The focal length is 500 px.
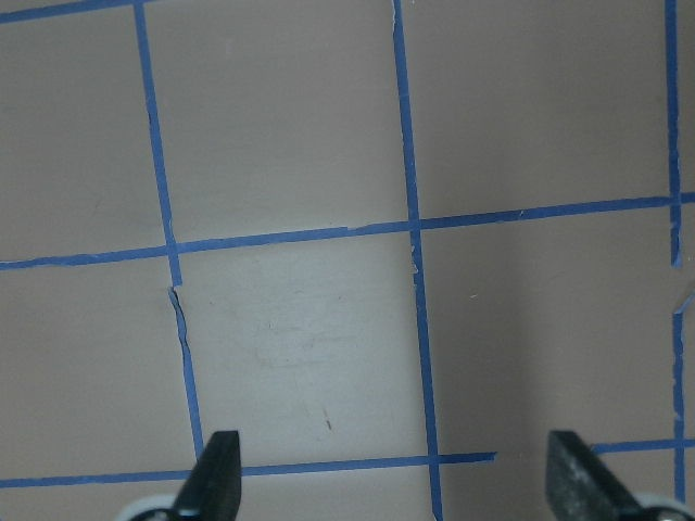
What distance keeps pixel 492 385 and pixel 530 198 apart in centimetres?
18.6

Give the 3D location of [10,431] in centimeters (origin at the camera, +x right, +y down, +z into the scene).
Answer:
(-36.6, 18.4, 53.4)

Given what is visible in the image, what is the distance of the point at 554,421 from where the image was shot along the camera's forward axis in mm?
497

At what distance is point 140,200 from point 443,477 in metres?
0.411

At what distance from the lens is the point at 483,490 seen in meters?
0.511

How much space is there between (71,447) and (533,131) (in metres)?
0.568

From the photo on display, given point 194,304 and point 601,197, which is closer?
point 601,197

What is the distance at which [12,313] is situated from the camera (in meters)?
0.516

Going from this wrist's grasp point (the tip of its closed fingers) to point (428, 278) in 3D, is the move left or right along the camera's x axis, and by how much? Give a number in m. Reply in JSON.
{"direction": "right", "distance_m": 0.062}

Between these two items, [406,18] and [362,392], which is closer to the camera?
[406,18]

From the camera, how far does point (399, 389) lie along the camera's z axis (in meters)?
0.502

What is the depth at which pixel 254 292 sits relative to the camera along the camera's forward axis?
1.634ft

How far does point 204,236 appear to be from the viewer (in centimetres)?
49.3

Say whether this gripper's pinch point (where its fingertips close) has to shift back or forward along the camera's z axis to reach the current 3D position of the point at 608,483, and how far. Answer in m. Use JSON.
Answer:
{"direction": "back", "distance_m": 0.045}

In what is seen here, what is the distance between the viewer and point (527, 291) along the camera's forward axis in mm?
482

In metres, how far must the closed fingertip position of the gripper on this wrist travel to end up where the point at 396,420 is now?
0.363

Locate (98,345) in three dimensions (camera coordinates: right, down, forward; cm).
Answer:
(-26.1, 8.8, 51.5)

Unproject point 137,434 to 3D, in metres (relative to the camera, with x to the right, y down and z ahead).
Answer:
(-0.225, 0.184, 0.526)

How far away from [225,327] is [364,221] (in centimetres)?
17.5

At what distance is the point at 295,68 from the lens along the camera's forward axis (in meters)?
0.467

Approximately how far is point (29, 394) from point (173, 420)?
156 millimetres

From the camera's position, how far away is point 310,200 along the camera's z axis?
48.2 cm

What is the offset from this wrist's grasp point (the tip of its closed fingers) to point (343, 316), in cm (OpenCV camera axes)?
(-2.0, -0.2, 33.5)

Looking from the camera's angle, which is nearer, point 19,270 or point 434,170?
point 434,170

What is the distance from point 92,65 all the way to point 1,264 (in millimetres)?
221
